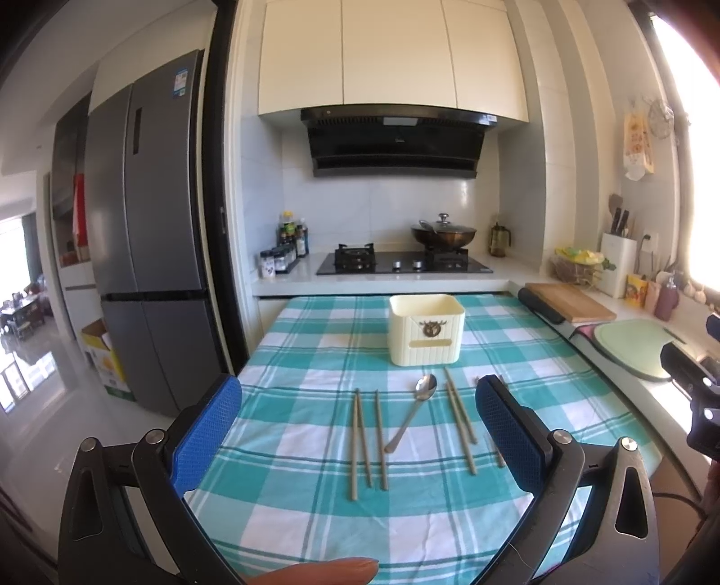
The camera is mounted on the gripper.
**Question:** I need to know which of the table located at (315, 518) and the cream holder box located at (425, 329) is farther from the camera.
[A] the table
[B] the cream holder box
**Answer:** [B] the cream holder box

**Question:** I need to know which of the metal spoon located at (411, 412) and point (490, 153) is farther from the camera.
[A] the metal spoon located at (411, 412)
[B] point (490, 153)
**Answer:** [B] point (490, 153)

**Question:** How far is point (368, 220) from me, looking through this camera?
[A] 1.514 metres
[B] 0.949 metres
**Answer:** [A] 1.514 metres

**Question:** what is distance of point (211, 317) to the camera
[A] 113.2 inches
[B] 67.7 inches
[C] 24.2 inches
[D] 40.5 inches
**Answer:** [D] 40.5 inches

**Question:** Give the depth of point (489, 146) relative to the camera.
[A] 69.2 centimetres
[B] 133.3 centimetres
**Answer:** [B] 133.3 centimetres

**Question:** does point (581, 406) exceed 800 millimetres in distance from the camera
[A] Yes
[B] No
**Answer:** [B] No

